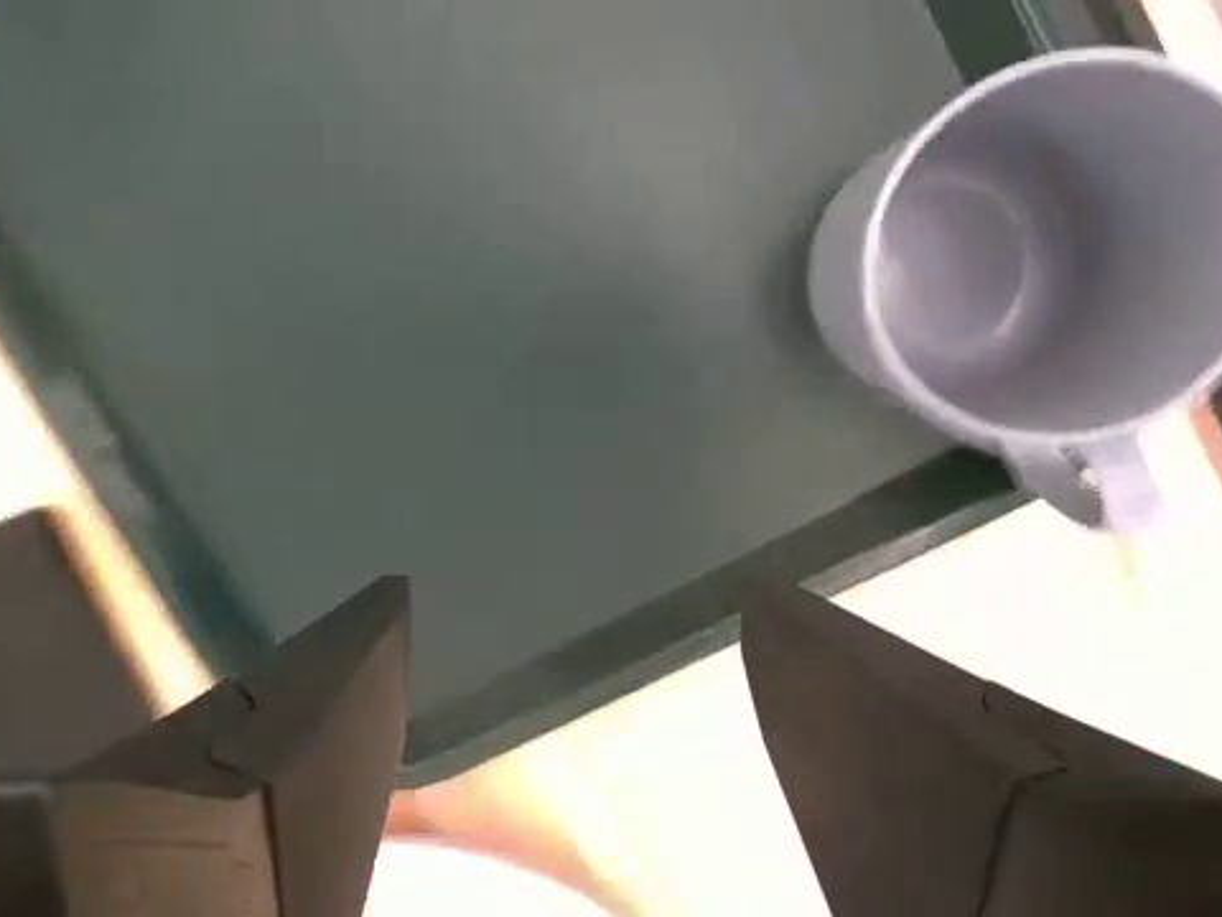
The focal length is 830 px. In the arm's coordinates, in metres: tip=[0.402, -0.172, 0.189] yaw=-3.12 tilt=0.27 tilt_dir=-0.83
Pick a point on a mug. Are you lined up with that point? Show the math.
Mug: at (1088, 255)
Where the gripper would land: (627, 434)
Error right in the picture ≈ 0.137 m
Error up in the picture ≈ 0.059 m
Picture right, in the arm's axes = (cos(yaw), sin(yaw)) = (cos(-3.12), sin(-3.12)) = (-1.000, -0.022)
Picture up, in the arm's axes = (-sin(yaw), cos(yaw)) = (0.022, -1.000)
Move = error right × picture right + error up × picture up = 0.137 × (-1.000, -0.022) + 0.059 × (0.022, -1.000) = (-0.136, -0.062) m
Target = tip + move = (0.402, -0.172) + (-0.136, -0.062) = (0.266, -0.234) m
Distance to move = √((-0.136)² + (-0.062)²) = 0.149 m
Lined up (within 0.02 m)? 0.149 ≥ 0.02, so no
